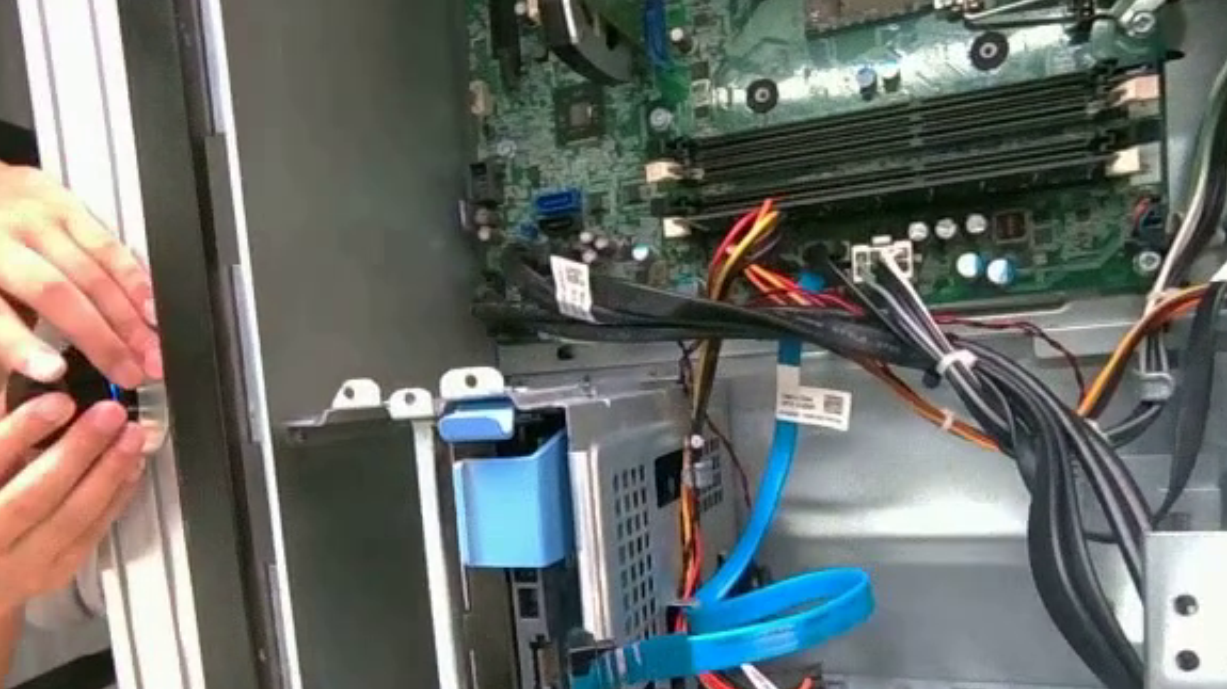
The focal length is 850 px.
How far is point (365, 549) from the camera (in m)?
0.271
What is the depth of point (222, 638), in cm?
21.7
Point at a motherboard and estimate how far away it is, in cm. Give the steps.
Location: (937, 92)
Opposite edges: (472, 114), (1161, 114)
Apparent size = 1161 - 472 = 689 px
Actual size ≈ 24.2 cm
Distance from the camera = focal length * actual size / apparent size = 850 * 24.2 / 689 = 29.9 cm
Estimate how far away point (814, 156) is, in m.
0.290
